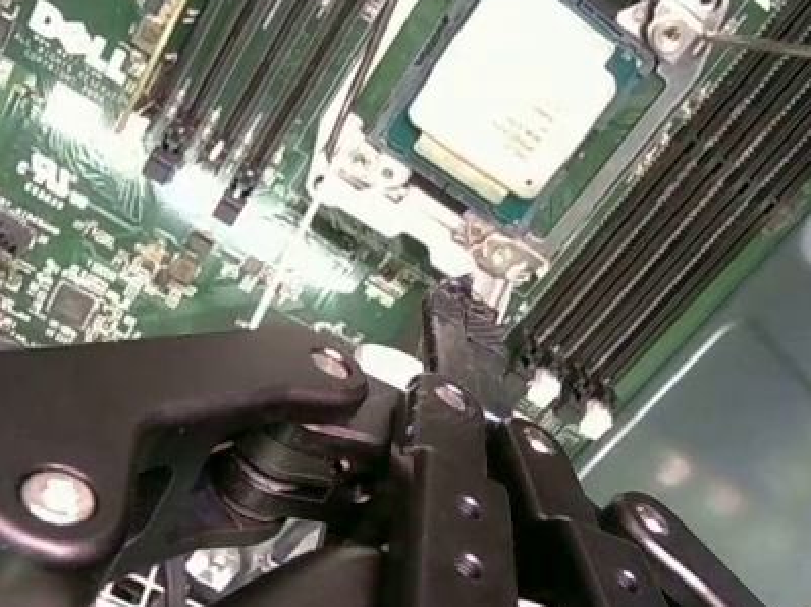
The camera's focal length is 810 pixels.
Question: What width must the gripper clear to close on the cpu?
Answer: In reality, the cpu is 4.3 centimeters wide.

